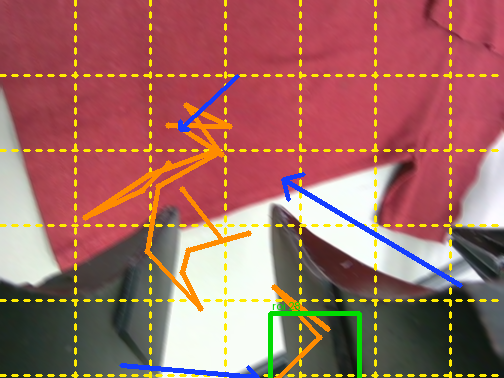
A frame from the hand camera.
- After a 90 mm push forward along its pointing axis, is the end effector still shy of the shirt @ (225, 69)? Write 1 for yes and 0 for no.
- 1
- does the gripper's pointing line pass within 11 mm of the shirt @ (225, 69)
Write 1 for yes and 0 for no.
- 0
